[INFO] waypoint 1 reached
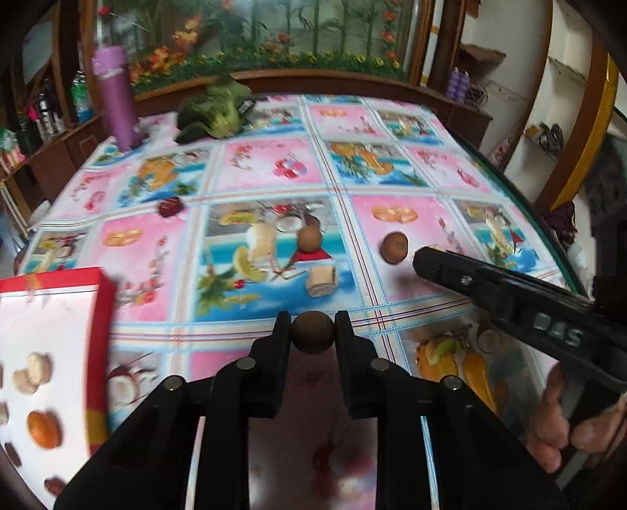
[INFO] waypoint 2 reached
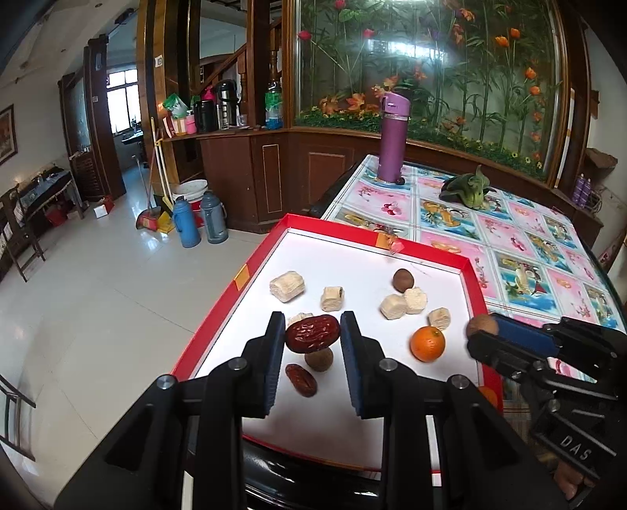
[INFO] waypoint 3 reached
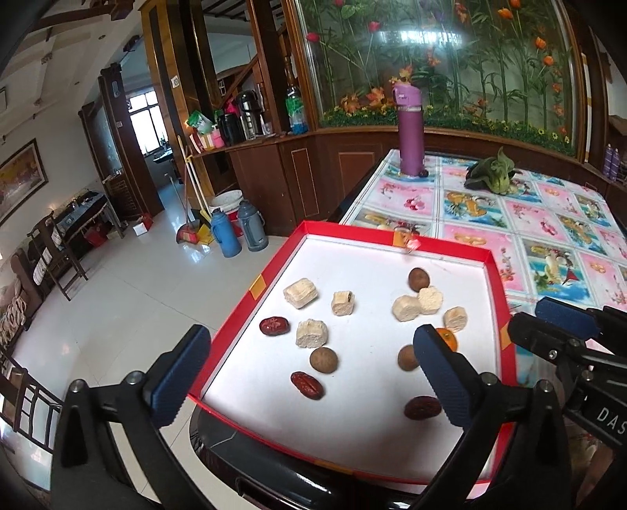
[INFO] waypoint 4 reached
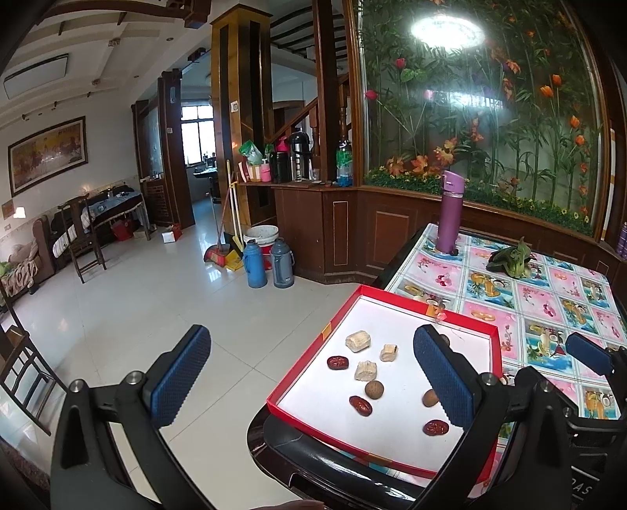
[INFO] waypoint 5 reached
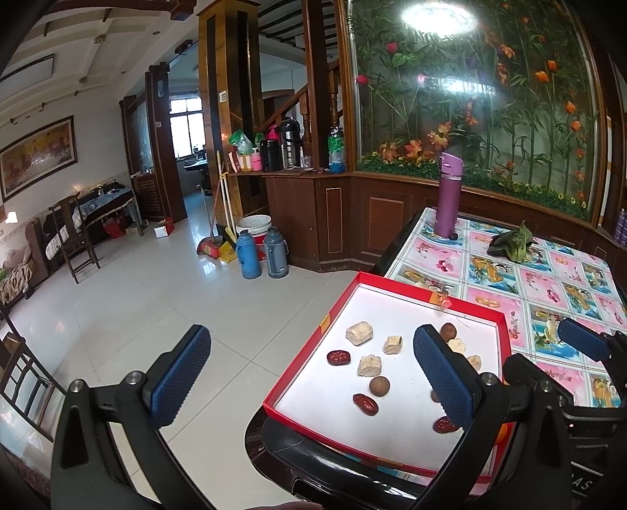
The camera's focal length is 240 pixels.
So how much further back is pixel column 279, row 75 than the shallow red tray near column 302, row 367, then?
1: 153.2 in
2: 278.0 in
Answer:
1: 153.2 in
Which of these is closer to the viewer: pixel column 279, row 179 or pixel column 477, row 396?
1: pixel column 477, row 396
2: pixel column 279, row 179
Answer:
1: pixel column 477, row 396
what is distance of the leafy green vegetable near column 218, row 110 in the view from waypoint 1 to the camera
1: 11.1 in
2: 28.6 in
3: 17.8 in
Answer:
1: 11.1 in
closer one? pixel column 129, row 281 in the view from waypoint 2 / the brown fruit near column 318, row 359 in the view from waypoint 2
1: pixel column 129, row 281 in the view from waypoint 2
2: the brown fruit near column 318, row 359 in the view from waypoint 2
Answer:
2: the brown fruit near column 318, row 359 in the view from waypoint 2
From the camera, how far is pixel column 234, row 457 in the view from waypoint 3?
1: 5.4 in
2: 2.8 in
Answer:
1: 5.4 in
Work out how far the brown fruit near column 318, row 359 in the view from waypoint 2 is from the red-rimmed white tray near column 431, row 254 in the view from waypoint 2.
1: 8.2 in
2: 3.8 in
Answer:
1: 8.2 in
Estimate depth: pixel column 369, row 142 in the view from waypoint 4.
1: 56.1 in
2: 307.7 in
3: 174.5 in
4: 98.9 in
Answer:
1: 56.1 in
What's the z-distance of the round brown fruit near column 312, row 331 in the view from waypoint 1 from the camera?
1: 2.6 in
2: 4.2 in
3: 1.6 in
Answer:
2: 4.2 in
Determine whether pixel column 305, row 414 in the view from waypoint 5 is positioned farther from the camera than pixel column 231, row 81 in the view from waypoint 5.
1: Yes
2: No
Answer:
2: No
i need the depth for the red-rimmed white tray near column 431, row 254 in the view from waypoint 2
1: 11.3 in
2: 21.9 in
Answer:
1: 11.3 in
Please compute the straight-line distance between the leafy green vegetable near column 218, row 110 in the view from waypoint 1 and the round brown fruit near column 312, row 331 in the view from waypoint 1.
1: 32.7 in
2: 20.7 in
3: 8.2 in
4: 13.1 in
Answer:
4: 13.1 in
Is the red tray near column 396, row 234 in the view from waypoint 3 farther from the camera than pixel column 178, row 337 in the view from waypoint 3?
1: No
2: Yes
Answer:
1: No
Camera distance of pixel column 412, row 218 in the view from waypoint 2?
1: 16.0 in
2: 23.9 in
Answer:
1: 16.0 in
